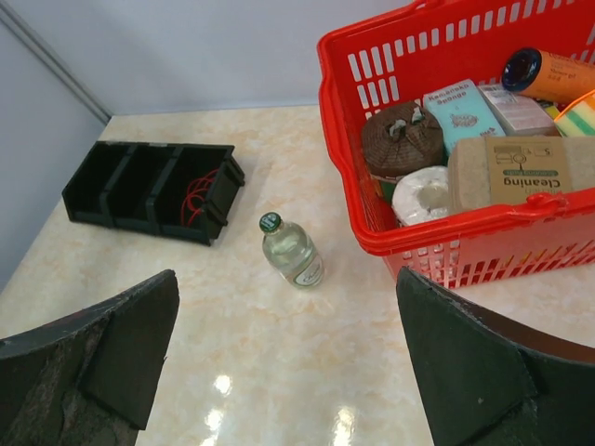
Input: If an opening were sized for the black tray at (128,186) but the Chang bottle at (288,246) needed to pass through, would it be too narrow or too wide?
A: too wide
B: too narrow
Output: A: too wide
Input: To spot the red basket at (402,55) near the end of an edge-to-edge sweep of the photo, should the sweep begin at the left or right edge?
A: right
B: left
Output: B: left
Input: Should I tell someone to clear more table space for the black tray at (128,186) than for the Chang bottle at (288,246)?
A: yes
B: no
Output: A: yes
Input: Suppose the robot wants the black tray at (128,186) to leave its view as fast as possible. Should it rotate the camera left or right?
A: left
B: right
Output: B: right
